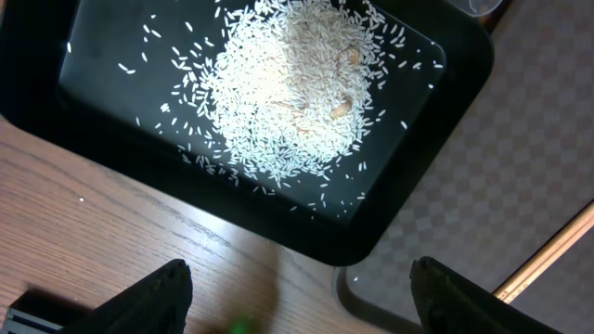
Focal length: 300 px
### how far is the hand from the black tray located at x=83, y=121 at the finger tips
(in inches) Roughly is fine. Use a full sentence.
Right now, the black tray is 9 in from the gripper tips.

